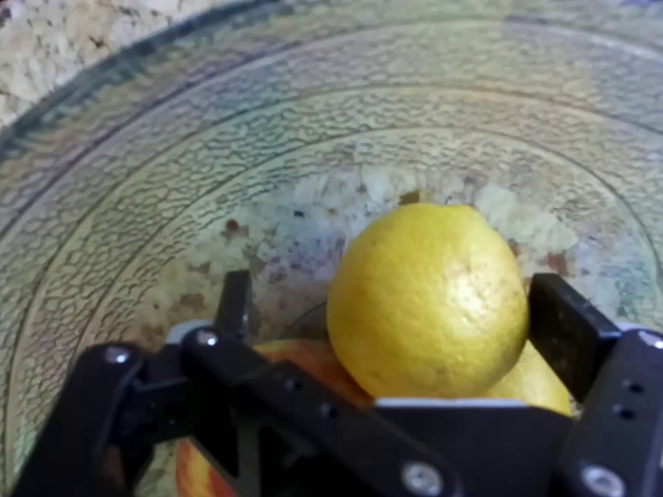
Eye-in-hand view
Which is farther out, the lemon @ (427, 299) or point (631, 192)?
point (631, 192)
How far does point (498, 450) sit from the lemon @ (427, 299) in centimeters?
around 5.6 cm
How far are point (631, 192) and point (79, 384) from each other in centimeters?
around 21.5 cm
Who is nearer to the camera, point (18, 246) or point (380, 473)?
point (380, 473)
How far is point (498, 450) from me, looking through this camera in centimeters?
around 8.8 cm
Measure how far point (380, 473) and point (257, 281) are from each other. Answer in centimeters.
around 14.3 cm
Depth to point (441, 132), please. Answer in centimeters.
around 19.7 cm
